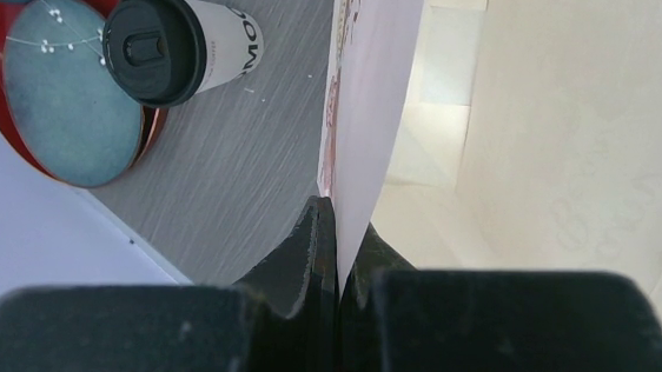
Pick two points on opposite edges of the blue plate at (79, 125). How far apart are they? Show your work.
Real size ≈ 20.6 cm
Edge pixels: (30, 4), (106, 181)
Apparent size = √((106 - 30)² + (181 - 4)²) = 193 px
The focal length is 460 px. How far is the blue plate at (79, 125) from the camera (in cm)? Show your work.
Distance from the camera = focal length · real size / apparent size = 460 · 20.6 / 193 = 49.1 cm
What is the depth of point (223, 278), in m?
0.522
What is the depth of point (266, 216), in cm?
47.7
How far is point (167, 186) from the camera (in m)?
0.519
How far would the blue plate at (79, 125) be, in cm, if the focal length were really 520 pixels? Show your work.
Distance from the camera = focal length · real size / apparent size = 520 · 20.6 / 193 = 55.5 cm
